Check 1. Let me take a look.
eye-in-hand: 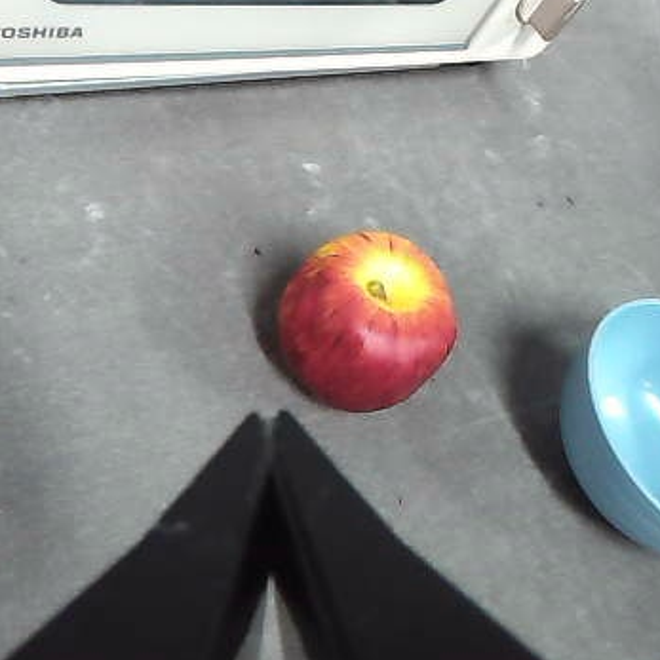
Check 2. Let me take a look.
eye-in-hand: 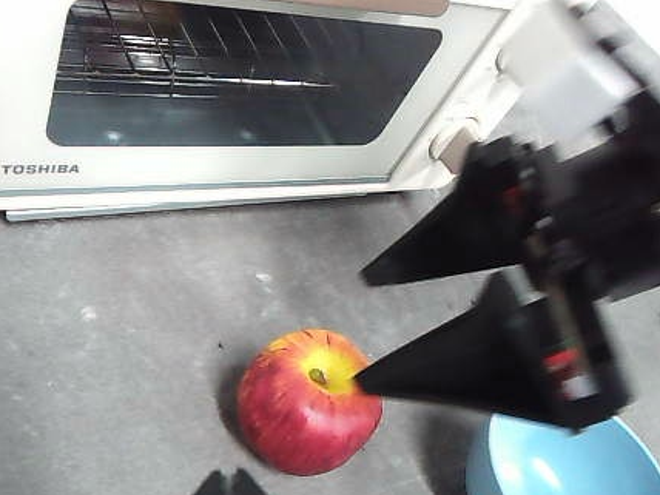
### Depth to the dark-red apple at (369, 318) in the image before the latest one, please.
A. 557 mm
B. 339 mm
B

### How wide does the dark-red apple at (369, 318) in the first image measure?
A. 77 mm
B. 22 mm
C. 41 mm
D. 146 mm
A

